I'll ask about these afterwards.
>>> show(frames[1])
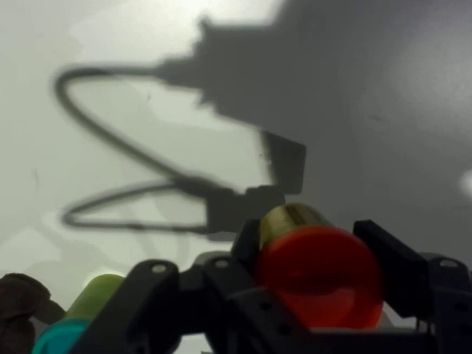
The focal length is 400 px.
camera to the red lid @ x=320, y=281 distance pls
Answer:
About 13.8 centimeters
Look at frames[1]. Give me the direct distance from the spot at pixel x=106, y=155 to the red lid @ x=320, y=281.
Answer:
About 13.8 centimeters
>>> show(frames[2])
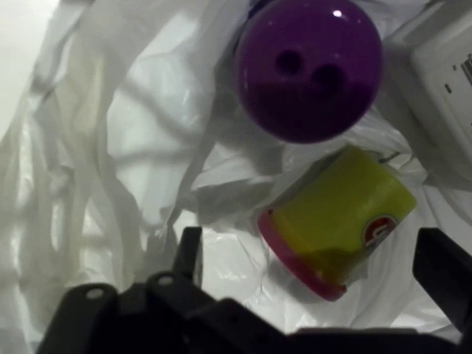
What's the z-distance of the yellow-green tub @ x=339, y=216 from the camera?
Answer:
About 15.9 centimeters
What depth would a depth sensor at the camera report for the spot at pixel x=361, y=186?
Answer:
About 15.9 centimeters
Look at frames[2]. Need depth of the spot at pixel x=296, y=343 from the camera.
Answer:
About 8.3 centimeters
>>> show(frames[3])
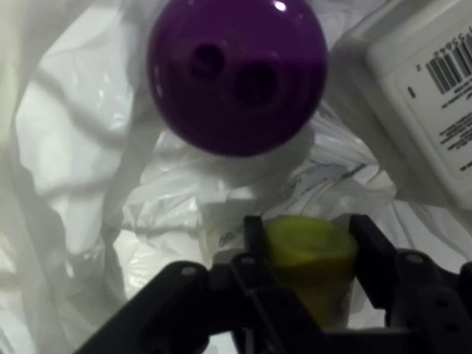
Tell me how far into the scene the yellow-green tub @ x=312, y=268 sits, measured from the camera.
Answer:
About 13.7 centimeters
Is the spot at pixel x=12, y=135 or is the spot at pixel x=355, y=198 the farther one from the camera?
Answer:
The spot at pixel x=355, y=198
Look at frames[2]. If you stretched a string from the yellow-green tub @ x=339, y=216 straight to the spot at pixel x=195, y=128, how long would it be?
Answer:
About 6.7 centimeters
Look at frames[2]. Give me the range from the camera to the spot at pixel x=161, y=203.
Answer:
About 16.1 centimeters
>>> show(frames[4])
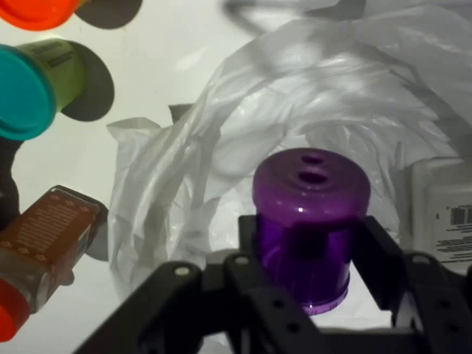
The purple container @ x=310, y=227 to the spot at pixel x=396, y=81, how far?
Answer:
About 11.6 centimeters
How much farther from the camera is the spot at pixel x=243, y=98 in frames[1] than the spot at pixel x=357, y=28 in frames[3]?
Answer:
7.2 centimeters
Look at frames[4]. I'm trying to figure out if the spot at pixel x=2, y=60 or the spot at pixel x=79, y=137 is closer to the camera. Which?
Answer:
The spot at pixel x=2, y=60
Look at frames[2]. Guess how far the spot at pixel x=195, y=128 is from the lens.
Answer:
About 14.3 centimeters
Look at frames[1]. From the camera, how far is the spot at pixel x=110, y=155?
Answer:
About 21.9 centimeters
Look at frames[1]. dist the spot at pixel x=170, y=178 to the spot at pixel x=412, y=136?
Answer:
About 13.3 centimeters
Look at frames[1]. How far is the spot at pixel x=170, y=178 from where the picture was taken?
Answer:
About 22.3 centimeters
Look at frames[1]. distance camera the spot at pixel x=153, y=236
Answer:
About 23.6 centimeters
